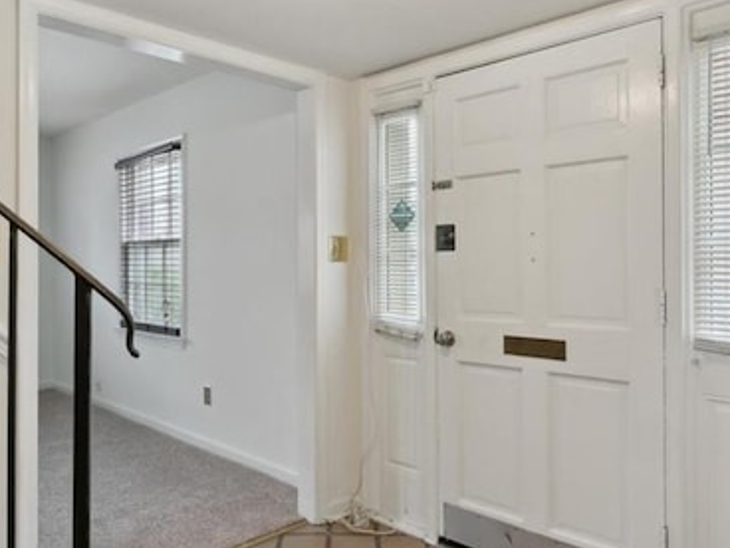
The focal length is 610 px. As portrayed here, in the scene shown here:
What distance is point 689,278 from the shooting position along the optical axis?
2.08 meters

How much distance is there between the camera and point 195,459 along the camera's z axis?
3.87 m

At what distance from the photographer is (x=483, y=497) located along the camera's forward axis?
2.62 m

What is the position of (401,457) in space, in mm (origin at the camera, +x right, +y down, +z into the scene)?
(173, 889, 2948)

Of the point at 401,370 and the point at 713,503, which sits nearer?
the point at 713,503

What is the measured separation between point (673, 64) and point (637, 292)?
0.78 metres

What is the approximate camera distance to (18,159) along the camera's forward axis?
1.98 metres

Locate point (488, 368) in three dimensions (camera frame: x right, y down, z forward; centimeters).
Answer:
(52, 40, 261)

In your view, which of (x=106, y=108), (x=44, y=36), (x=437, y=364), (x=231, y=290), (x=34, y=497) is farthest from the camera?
(x=106, y=108)

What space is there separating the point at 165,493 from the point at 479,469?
1.74m

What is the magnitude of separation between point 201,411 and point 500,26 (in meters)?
3.06

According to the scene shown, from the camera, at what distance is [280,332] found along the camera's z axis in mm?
3549

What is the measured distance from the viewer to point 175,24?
2.36 m

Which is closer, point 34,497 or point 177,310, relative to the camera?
point 34,497

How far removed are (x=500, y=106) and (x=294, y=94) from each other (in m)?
1.20

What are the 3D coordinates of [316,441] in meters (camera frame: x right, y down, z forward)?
(-0.24, 0.82, 2.96)

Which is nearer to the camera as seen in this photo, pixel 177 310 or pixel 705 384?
pixel 705 384

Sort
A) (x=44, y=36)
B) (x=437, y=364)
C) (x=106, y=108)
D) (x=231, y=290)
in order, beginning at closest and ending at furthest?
(x=437, y=364) < (x=44, y=36) < (x=231, y=290) < (x=106, y=108)

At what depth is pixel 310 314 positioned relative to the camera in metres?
2.97

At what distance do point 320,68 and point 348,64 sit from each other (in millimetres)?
143

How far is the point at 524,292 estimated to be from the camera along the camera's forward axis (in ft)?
8.11

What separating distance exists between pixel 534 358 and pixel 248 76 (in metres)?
1.77

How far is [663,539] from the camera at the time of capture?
83.9 inches
